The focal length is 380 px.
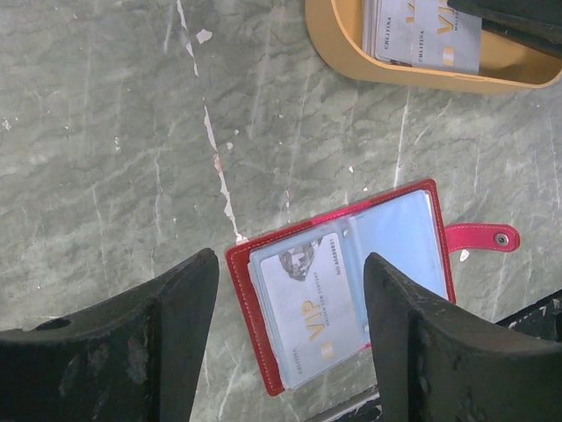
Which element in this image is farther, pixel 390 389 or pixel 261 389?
pixel 261 389

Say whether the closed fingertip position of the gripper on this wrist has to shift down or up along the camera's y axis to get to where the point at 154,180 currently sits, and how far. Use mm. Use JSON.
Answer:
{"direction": "up", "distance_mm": 35}

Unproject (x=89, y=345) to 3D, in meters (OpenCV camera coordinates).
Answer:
(-0.031, 0.022, 0.063)

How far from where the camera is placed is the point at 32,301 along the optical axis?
19.8 cm

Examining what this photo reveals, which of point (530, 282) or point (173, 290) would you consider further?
point (530, 282)

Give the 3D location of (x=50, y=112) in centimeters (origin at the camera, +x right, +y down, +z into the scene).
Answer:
(-11.2, -4.8, 19.1)

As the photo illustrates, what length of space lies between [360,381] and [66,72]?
26.6 cm

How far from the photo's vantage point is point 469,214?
290 mm

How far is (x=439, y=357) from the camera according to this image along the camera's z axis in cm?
6.4

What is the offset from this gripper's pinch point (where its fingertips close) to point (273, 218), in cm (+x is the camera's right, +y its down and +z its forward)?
(-0.8, -1.4, 8.7)

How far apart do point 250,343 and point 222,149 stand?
0.122 meters

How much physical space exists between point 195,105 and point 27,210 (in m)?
0.099

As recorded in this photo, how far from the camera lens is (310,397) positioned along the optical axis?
0.261 metres

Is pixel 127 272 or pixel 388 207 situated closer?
pixel 127 272

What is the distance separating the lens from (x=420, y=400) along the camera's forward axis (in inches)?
2.94

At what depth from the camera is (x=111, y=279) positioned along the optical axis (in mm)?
209

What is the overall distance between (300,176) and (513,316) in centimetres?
24.3

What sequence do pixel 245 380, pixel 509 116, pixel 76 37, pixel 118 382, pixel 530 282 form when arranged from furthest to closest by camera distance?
pixel 530 282, pixel 509 116, pixel 245 380, pixel 76 37, pixel 118 382

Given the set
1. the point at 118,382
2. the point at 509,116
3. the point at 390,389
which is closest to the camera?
the point at 118,382

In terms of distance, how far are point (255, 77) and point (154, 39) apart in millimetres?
57

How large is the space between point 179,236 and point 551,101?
0.320 meters

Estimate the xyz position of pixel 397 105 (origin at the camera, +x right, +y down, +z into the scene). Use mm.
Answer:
(80, -72, 256)

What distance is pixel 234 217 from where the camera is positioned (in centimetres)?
22.8

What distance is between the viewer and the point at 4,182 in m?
0.189

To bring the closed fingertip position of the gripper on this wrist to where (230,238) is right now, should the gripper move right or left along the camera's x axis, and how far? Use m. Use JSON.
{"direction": "left", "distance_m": 0.033}

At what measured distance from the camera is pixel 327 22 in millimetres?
199

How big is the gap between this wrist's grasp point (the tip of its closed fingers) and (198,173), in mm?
94
